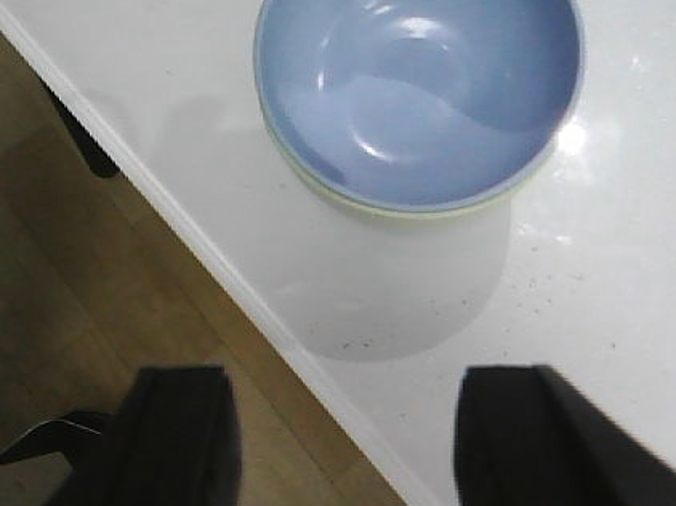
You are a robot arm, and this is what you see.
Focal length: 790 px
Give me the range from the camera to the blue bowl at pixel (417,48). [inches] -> The blue bowl at pixel (417,48) sits about 15 inches away.
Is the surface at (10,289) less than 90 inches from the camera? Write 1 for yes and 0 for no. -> 1
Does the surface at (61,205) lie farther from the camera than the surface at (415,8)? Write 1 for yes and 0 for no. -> 1
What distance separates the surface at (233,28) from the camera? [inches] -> About 16 inches from the camera.
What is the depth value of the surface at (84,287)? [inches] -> It's 48 inches away.
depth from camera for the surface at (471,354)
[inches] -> The depth is 14 inches.
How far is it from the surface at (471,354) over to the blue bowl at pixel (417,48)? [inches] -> It comes to 6 inches.
